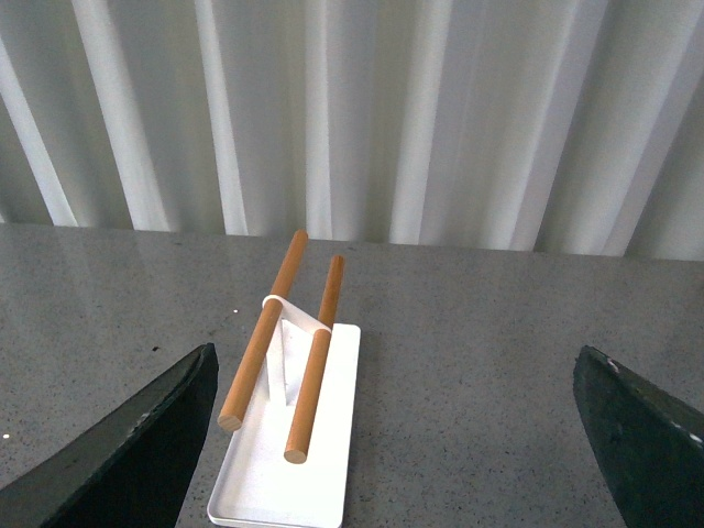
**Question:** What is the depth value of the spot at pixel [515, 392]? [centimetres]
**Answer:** 45.8 centimetres.

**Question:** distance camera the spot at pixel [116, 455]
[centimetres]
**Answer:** 6.5 centimetres.

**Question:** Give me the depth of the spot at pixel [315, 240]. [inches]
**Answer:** 29.1 inches.

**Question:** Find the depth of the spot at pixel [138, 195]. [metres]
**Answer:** 0.707 metres.

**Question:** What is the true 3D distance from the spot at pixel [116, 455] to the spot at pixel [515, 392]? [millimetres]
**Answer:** 455 millimetres.

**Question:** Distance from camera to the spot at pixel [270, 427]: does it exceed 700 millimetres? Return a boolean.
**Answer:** False

